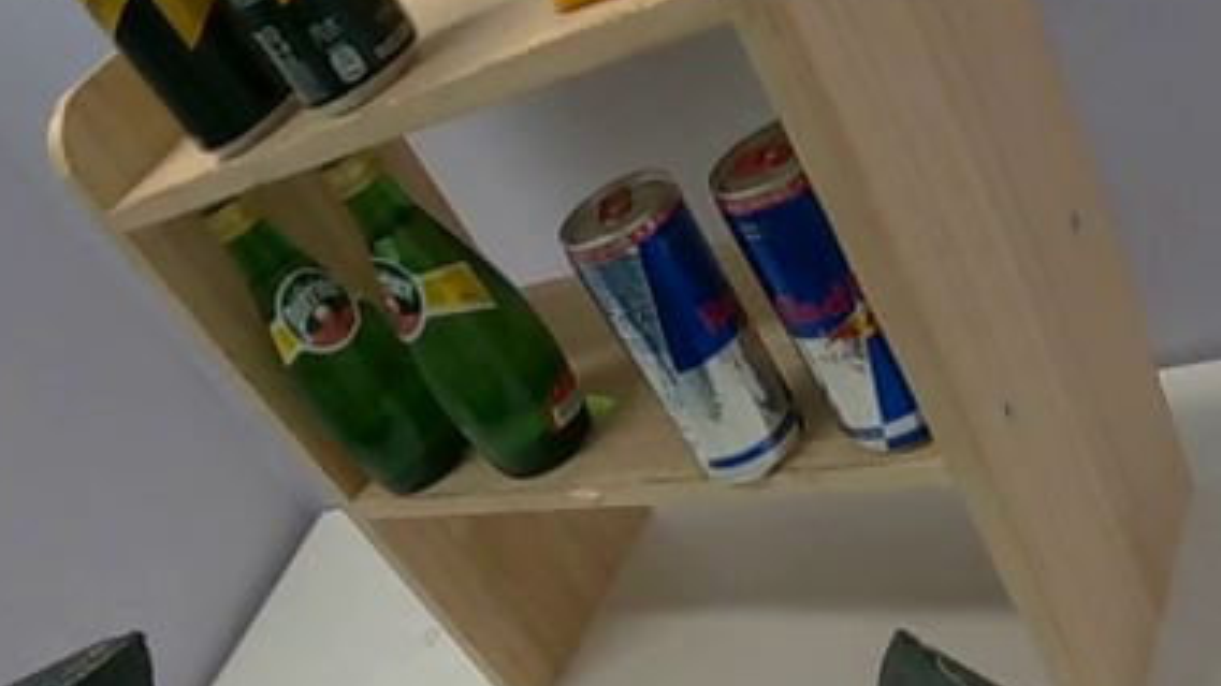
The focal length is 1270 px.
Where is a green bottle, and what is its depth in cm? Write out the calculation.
Position in the image: (481, 343)
Edges: (406, 343), (505, 277)
Size in pixels = √((505 − 406)² + (343 − 277)²) = 119 px
True size ≈ 5.8 cm
Depth = focal length × true size ÷ size in pixels = 1270 × 5.8 ÷ 119 = 61.9 cm
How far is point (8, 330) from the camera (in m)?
1.014
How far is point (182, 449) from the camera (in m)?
1.142
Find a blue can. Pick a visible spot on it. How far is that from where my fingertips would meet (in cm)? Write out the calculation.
Where the fingertips would meet: at (509, 669), depth ≈ 14.9 cm
Blue can: at (774, 214), depth ≈ 45.8 cm
Ahead = object depth − fingertip depth = 45.8 − 14.9 = 30.9 cm
Right of the fingertips ≈ 8.5 cm
Down from the fingertips ≈ -12.6 cm
Distance = √(ahead² + right² + down²) = √(30.9² + 8.5² + (-12.6)²) = 34.4 cm
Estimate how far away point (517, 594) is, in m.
0.850
